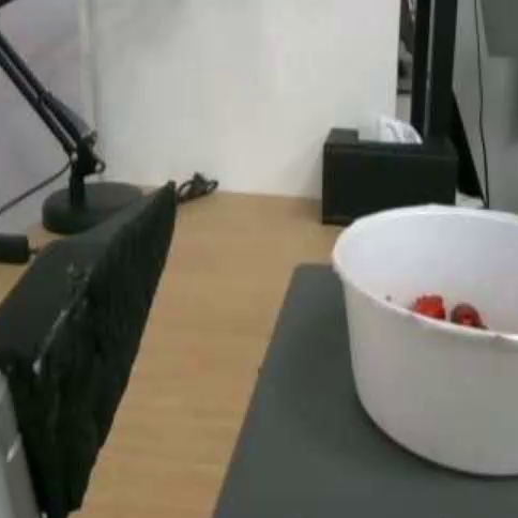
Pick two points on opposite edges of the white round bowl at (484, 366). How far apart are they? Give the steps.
Actual span: about 21.8 cm
Endpoints: (455, 207), (504, 474)
Apparent span = sqrt((504 - 455)^2 + (474 - 207)^2) = 271 px
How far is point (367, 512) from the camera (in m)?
0.349
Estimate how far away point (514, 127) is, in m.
2.910
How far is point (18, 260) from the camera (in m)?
0.651
